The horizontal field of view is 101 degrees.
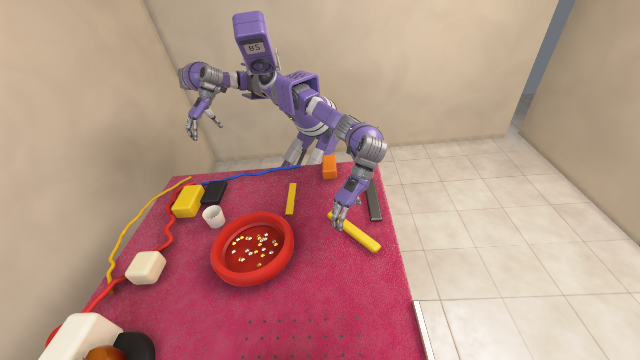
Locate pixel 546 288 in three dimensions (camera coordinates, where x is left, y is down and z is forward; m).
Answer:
(-1.239, 0.593, 1.443)

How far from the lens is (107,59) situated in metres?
1.51

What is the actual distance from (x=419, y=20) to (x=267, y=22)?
1095 millimetres

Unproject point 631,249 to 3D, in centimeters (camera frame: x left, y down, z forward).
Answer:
(-183.5, 40.9, 155.4)

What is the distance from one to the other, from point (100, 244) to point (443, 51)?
2.56 metres

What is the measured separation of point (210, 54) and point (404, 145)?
6.159 feet

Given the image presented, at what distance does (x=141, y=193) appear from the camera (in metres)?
1.69

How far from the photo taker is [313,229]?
94.1cm

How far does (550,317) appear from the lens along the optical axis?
1.33 metres

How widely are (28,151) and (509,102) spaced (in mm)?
3138

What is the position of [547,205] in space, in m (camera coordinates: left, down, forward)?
(-1.605, 0.180, 1.860)

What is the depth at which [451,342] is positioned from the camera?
130.2cm

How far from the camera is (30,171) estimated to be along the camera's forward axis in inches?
43.04

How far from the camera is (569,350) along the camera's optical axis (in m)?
1.23

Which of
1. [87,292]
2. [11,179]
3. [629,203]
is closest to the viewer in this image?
[11,179]

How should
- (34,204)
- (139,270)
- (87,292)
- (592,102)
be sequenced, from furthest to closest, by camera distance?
1. (592,102)
2. (87,292)
3. (34,204)
4. (139,270)

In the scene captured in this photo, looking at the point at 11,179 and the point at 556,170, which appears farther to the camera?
the point at 556,170

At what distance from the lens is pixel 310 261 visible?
0.84 metres

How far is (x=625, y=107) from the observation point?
157.9 centimetres

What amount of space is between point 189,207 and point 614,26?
2.59 m

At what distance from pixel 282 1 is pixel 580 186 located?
2509 millimetres

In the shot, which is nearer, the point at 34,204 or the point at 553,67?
the point at 34,204

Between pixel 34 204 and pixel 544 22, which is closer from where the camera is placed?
pixel 34 204
